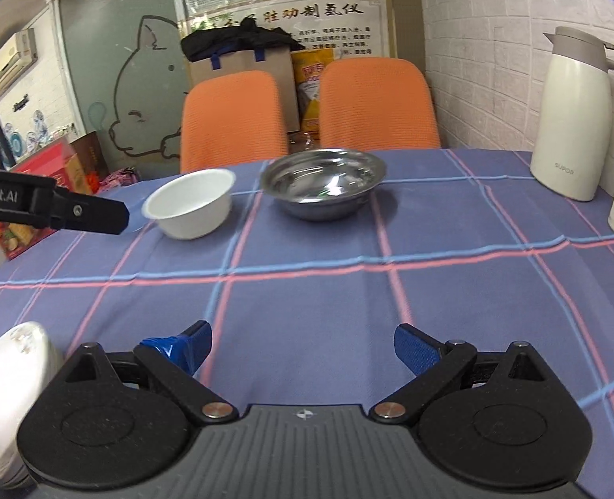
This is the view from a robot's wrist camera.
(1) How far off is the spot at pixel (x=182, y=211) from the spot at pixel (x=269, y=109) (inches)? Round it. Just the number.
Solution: 22
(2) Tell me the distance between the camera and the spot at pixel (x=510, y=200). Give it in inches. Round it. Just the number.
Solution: 12
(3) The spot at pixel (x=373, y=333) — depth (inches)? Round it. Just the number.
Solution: 8
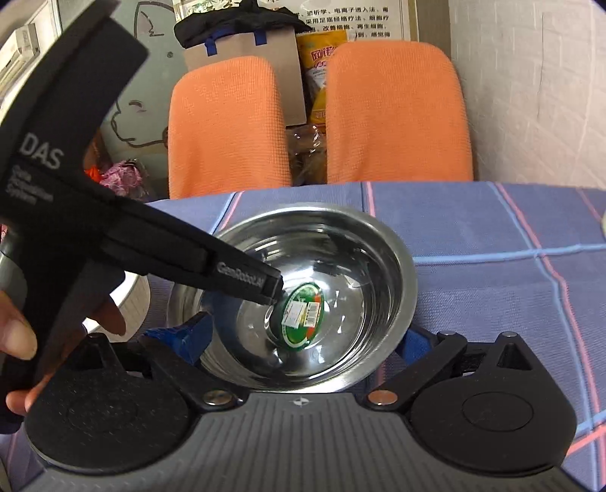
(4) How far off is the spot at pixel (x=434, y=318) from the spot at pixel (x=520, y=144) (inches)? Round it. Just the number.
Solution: 25
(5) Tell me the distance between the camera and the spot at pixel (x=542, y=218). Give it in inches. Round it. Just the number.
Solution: 8
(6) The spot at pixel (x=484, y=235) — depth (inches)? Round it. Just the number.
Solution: 8
